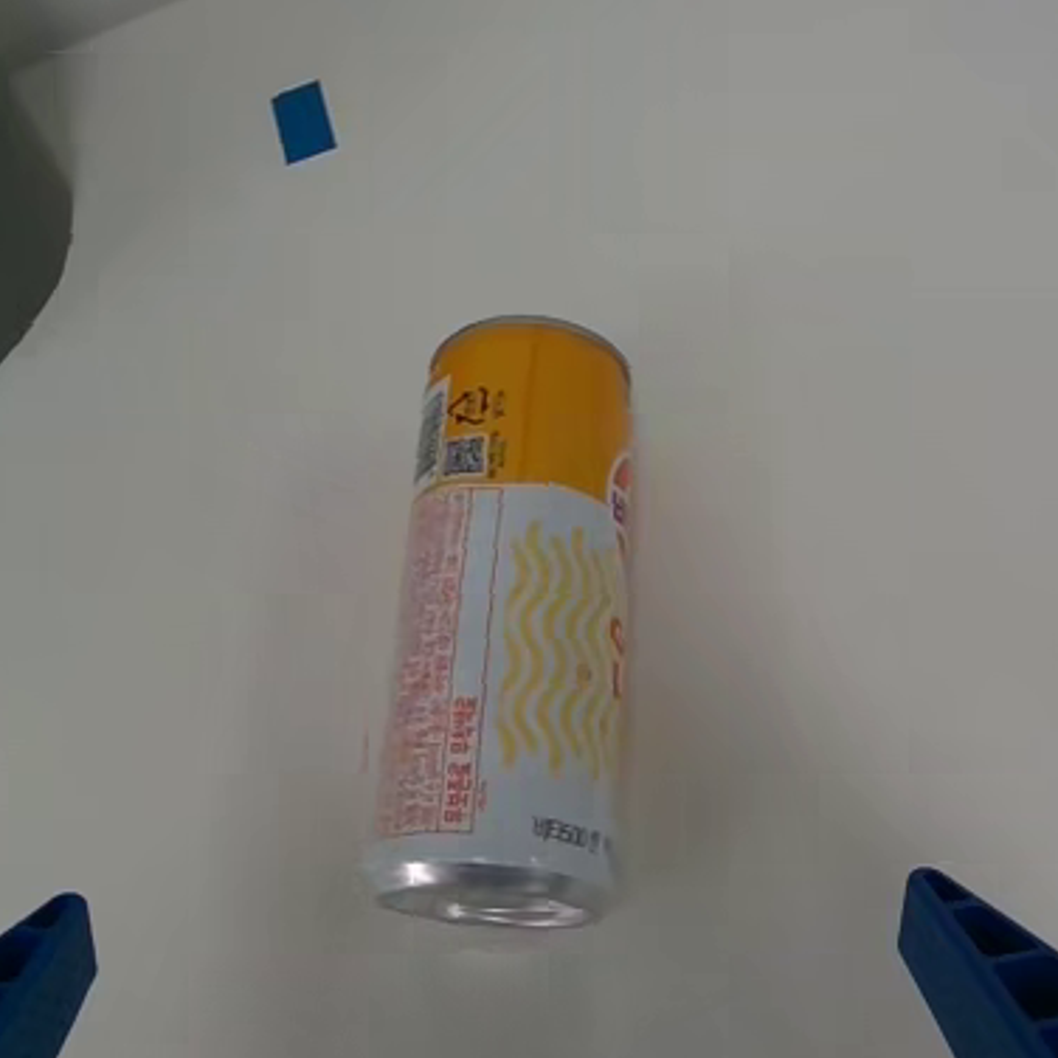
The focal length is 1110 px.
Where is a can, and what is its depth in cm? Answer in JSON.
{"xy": [513, 623], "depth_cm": 22.9}
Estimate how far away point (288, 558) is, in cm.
30.9
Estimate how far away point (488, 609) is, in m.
0.23
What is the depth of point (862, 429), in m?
0.28
